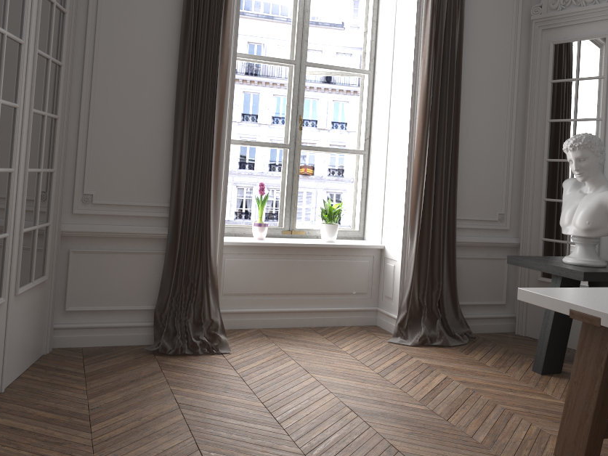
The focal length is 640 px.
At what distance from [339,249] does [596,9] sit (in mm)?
2839

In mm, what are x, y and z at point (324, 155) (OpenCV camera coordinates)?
(274, -975, 8613)

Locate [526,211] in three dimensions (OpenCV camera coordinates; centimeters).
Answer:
(191, -14, 551)

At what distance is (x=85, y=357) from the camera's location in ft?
13.8

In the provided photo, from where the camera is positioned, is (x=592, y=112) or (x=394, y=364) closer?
(x=394, y=364)

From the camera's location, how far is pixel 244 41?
8.20 metres

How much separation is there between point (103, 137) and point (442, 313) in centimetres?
291

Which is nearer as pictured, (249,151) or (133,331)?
(133,331)

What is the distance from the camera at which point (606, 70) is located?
16.0ft

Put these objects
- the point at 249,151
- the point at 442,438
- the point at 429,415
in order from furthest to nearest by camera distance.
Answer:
the point at 249,151 → the point at 429,415 → the point at 442,438

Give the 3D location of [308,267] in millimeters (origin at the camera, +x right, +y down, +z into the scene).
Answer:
(37, 321, 5361)

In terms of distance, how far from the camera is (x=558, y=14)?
204 inches

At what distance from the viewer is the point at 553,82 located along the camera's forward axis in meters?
5.27

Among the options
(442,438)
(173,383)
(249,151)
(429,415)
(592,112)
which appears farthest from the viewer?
(249,151)

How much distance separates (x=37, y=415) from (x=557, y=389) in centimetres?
303

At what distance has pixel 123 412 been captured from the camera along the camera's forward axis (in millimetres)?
3350

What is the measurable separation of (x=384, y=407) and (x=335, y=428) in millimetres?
443

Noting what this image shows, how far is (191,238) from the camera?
14.9 ft

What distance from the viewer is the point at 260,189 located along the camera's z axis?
5.30 meters

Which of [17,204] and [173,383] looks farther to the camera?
[173,383]

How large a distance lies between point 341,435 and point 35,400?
1.57m

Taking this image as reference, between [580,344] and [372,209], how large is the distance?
2913mm

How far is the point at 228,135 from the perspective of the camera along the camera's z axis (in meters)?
4.65
